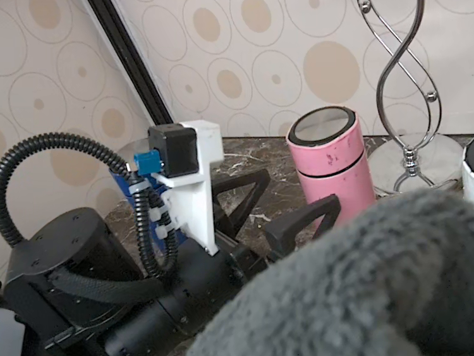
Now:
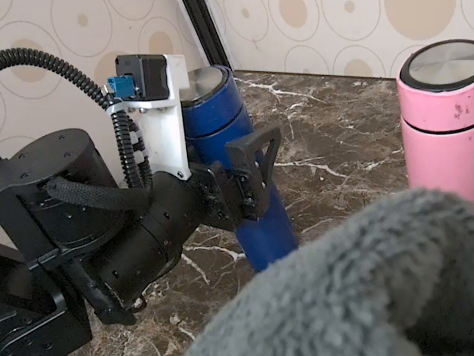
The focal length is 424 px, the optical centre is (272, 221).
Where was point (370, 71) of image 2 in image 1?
hidden
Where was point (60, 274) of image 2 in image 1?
moved
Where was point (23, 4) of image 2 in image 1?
out of view
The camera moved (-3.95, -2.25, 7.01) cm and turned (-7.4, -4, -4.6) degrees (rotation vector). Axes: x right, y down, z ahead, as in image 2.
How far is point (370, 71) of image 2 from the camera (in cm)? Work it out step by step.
Match in image 1: hidden, so can't triangulate
Depth by eye ≈ 73.4 cm
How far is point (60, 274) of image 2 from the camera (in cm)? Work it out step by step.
Match in image 1: it moved, so can't triangulate
Depth by eye ≈ 28.1 cm
